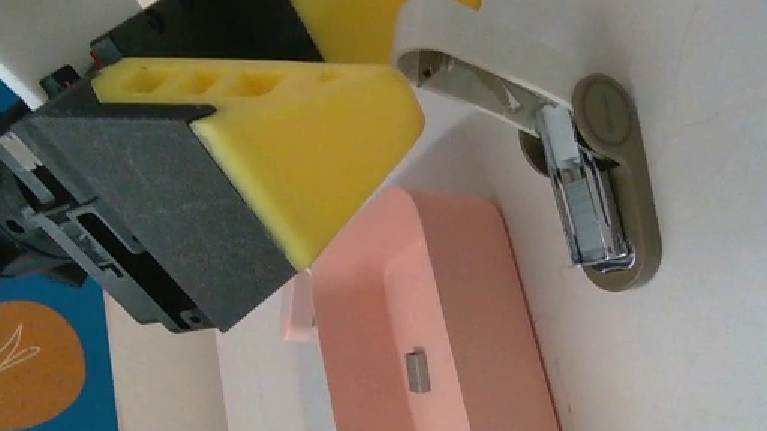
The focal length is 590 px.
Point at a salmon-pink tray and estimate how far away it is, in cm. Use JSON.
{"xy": [516, 332], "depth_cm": 22.5}
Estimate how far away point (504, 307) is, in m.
0.226
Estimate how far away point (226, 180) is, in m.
0.107
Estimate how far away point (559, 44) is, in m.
0.208
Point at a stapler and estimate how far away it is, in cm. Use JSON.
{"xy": [617, 198], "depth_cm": 18.0}
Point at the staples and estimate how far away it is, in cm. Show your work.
Position in the image: (415, 371)
Opposite edges: (414, 351), (421, 392)
Span in pixels = √((421 - 414)² + (392 - 351)²) = 42 px
True span ≈ 2.2 cm
Depth = focal length · true span / span in pixels = 590 · 2.2 / 42 = 30.9 cm
